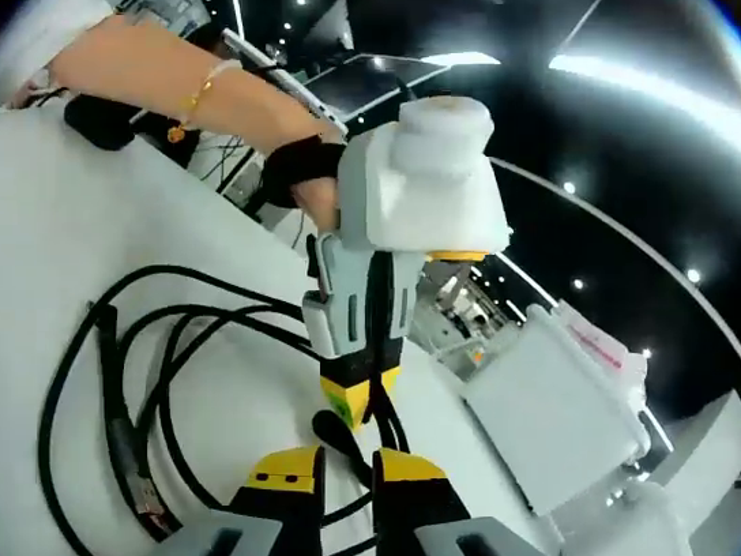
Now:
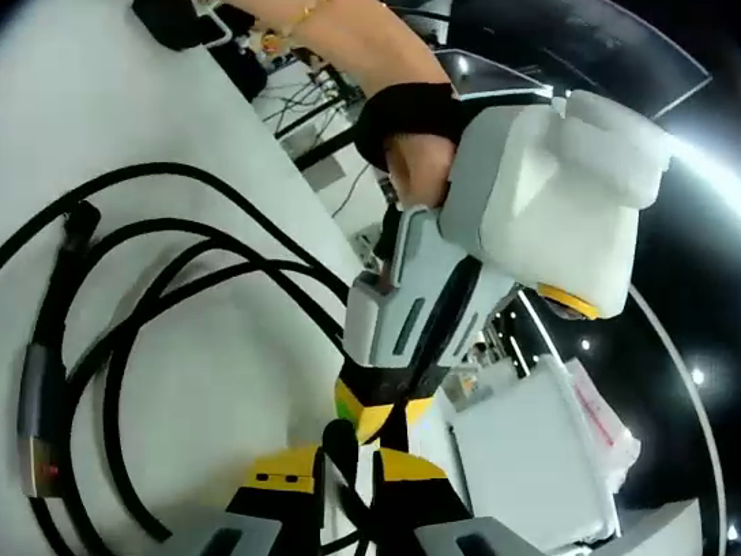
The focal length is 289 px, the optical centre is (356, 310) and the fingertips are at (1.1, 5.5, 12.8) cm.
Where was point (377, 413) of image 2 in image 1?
[359, 391]
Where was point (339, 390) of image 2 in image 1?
[324, 384]
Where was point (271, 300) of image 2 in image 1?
[253, 337]
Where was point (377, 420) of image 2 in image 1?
[362, 397]
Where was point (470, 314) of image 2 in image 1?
[400, 291]
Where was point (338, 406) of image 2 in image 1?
[327, 397]
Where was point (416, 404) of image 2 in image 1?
[388, 374]
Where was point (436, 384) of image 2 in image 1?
[398, 353]
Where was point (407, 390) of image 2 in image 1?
[375, 364]
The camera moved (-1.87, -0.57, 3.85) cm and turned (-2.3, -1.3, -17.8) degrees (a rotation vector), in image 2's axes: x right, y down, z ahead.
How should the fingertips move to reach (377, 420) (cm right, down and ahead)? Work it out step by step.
In image 1: (362, 397)
Lens distortion: too large to triangulate
Depth by eye ≈ 13.7 cm
Right of the camera ≈ 1.1 cm
Down from the camera ≈ 5.5 cm
Offset = (right, down, depth) − fingertips = (1.1, 5.5, 13.7) − (1.1, 5.5, 12.8) = (0.0, 0.0, 0.9) cm
Between the fingers? maybe
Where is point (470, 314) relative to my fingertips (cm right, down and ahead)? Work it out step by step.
In image 1: (400, 291)
Lens distortion: too large to triangulate
Depth by eye ≈ 13.5 cm
Right of the camera ≈ 5.6 cm
Down from the camera ≈ 0.2 cm
Offset = (right, down, depth) − fingertips = (5.6, 0.2, 13.5) − (1.1, 5.5, 12.8) = (4.5, -5.3, 0.7) cm
Between the fingers? no
